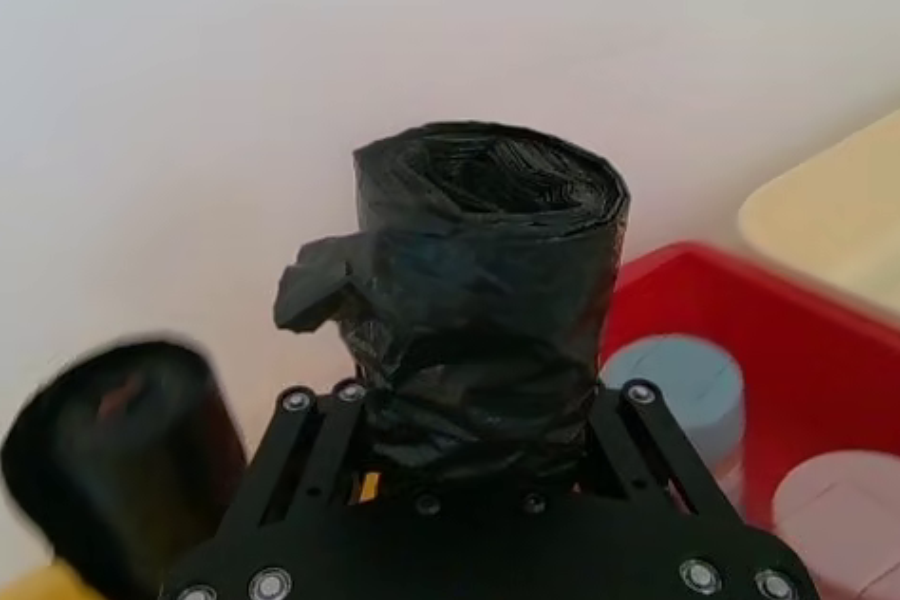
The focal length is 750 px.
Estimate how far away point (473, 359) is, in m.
0.121
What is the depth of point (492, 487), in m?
0.125
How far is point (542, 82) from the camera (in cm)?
34.9
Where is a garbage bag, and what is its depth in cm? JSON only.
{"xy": [490, 280], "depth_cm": 11.2}
